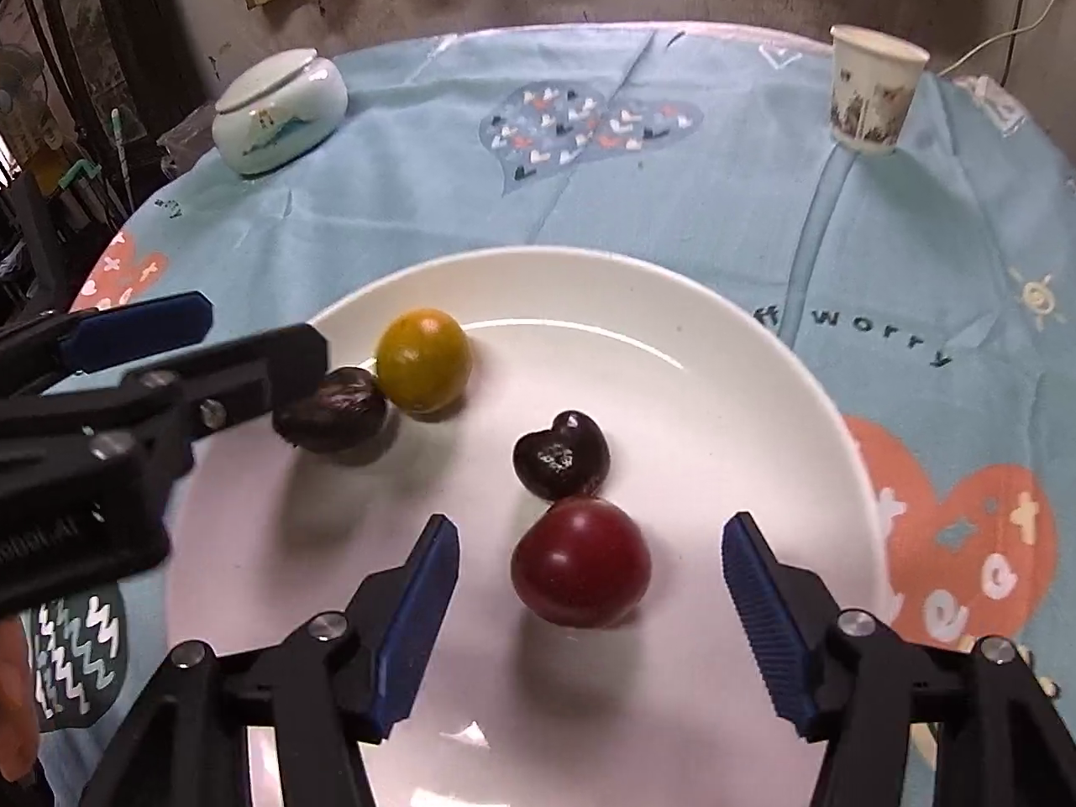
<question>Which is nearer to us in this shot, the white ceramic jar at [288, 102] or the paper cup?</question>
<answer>Looks like the paper cup.</answer>
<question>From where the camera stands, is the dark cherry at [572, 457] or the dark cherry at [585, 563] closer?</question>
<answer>Should be the dark cherry at [585, 563].</answer>
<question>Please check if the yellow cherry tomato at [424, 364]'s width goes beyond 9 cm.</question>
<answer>no</answer>
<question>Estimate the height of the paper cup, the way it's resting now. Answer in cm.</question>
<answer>I'd say 7.6 cm.</answer>
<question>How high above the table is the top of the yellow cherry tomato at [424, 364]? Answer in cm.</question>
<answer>Its top is 4.6 cm up.</answer>
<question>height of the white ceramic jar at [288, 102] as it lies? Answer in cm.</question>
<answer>I'd say 8.8 cm.</answer>
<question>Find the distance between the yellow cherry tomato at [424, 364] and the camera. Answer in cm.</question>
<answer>Maybe 18.3 cm.</answer>
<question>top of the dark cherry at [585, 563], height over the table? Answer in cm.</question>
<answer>It reaches 4.4 cm.</answer>
